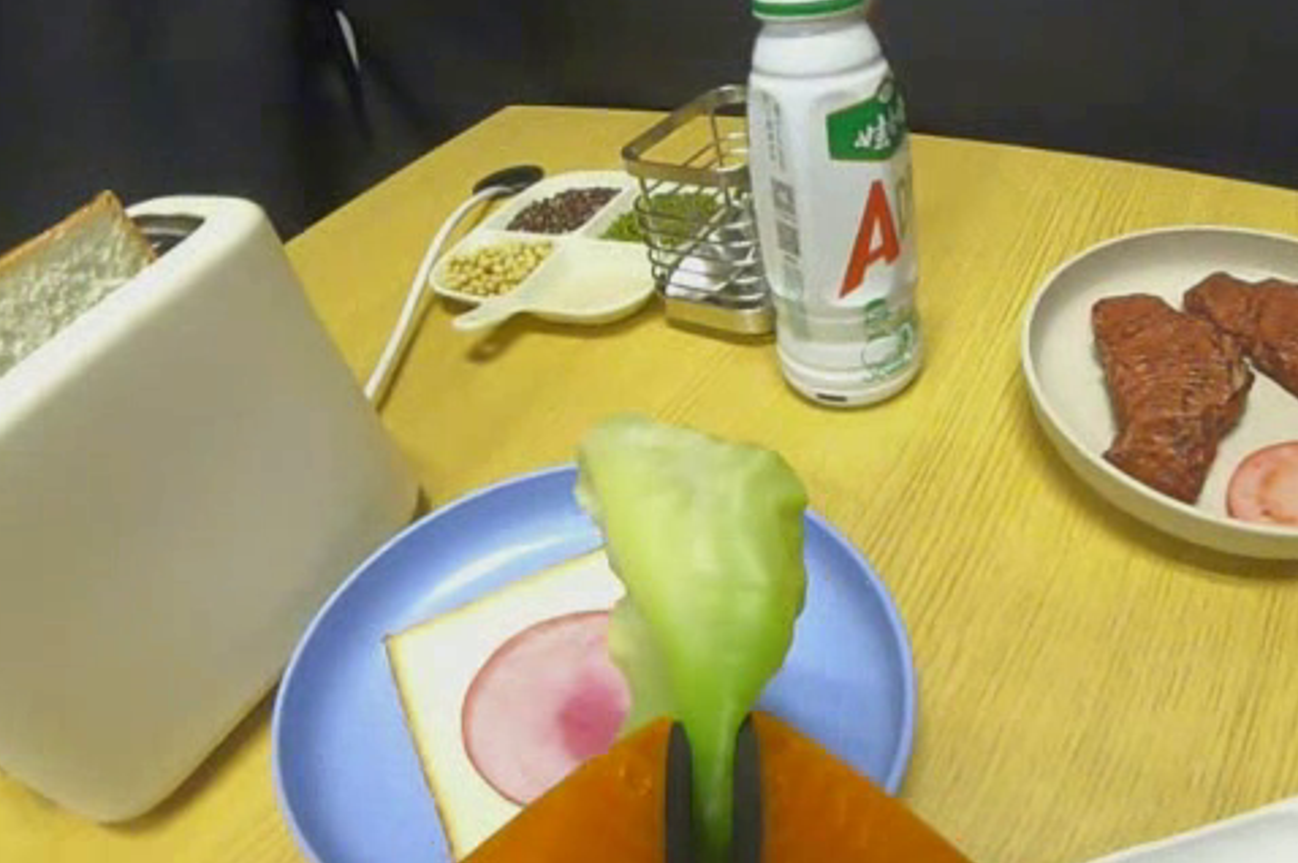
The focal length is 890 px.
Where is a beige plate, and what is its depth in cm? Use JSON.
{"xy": [1147, 264], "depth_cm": 39.1}
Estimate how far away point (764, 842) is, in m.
0.099
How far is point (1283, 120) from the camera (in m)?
0.490
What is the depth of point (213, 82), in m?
0.808
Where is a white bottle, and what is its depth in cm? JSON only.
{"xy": [821, 93], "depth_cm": 28.6}
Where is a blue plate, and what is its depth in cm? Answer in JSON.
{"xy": [351, 785], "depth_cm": 24.1}
